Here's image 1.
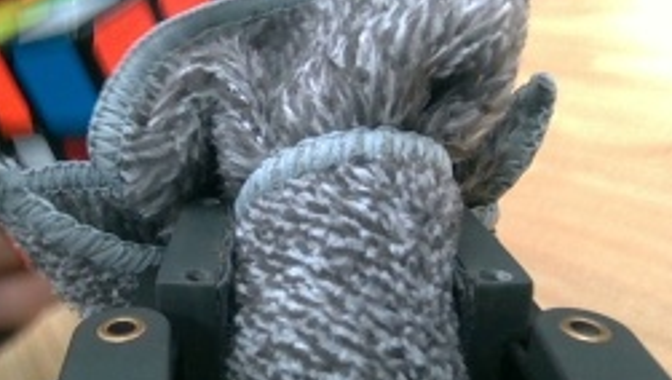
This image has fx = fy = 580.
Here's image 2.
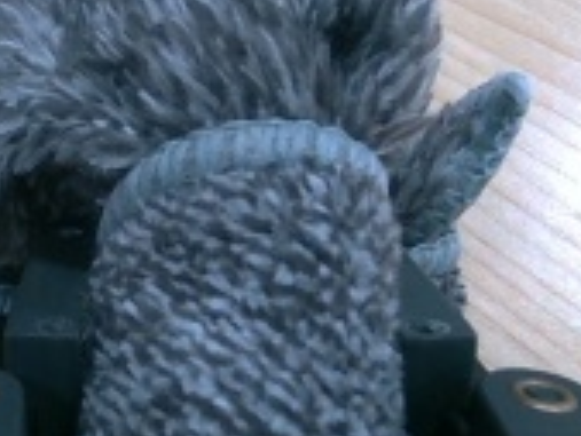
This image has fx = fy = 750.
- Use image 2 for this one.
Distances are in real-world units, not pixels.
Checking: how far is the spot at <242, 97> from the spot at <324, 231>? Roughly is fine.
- 2 centimeters.
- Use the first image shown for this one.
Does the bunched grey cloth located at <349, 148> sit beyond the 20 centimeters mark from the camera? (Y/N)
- N.
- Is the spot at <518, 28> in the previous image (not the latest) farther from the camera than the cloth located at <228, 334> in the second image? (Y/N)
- Y.
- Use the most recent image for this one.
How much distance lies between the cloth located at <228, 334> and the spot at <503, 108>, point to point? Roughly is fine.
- 5 centimeters.
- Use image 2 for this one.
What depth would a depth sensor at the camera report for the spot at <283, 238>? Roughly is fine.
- 7 centimeters.
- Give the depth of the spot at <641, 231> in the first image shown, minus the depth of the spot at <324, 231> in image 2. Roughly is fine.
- 18 centimeters.
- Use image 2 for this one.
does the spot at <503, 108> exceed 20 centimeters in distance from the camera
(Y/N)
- N.
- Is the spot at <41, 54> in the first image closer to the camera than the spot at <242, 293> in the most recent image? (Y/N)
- N.
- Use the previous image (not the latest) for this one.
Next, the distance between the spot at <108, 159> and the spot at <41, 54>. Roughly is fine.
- 3 centimeters.
